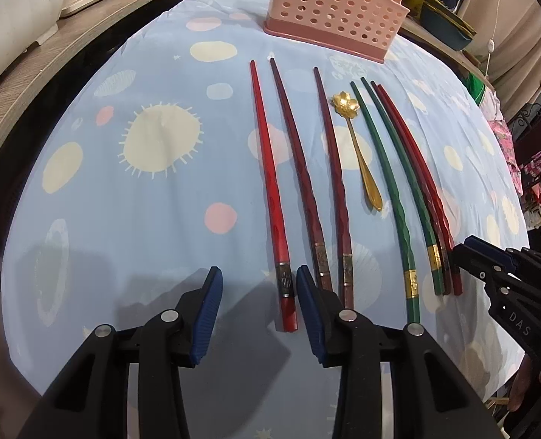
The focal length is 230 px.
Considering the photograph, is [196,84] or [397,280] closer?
[397,280]

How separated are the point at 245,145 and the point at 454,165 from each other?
0.233m

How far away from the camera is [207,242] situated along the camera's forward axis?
130mm

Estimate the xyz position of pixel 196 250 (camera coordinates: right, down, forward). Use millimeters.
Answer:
(-42, 18, 127)

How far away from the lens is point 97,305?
0.337 feet

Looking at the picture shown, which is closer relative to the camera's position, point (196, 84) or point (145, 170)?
point (145, 170)

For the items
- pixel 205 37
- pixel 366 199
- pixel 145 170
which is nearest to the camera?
pixel 145 170

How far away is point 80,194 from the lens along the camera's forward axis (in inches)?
4.86

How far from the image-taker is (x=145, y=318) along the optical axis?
0.108 meters

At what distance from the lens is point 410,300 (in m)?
0.133

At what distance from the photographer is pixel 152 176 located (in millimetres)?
137

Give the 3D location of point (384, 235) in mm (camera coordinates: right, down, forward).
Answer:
(81, 12, 151)

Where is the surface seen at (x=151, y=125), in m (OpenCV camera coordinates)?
(-0.091, -0.072, 0.151)

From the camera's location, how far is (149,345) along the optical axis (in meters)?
0.060

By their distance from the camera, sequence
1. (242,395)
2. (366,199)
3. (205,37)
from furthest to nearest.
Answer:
(205,37) → (366,199) → (242,395)

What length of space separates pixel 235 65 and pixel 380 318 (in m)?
0.250

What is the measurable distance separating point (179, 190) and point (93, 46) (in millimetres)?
337

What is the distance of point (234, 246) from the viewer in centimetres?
13.2

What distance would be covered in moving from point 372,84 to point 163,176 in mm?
244

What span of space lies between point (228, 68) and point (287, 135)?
10.2 cm

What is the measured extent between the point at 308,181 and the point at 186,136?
0.092 metres

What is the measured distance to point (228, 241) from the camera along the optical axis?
0.434 ft
